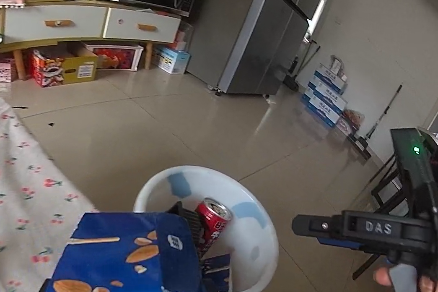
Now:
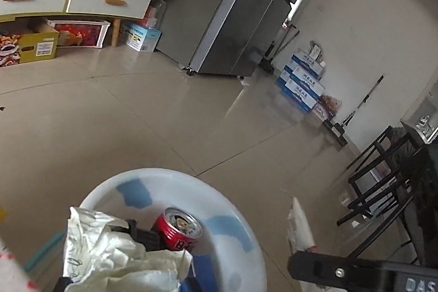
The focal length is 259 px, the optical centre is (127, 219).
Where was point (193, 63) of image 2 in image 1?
[221, 84]
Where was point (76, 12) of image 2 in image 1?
[112, 37]
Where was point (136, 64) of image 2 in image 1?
[168, 86]
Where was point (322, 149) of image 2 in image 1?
[348, 164]
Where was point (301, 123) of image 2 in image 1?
[326, 138]
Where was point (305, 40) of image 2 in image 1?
[326, 55]
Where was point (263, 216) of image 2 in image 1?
[287, 223]
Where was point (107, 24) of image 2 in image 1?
[140, 48]
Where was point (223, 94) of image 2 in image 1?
[251, 113]
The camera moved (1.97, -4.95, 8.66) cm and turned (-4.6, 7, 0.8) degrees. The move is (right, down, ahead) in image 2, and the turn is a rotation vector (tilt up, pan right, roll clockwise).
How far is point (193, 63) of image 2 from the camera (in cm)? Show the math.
Match in image 1: (221, 84)
Lens distortion: too large to triangulate
Depth by eye ≈ 121.3 cm
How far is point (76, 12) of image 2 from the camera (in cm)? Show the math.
Match in image 1: (112, 37)
Lens distortion: too large to triangulate
Depth by eye ≈ 85.1 cm
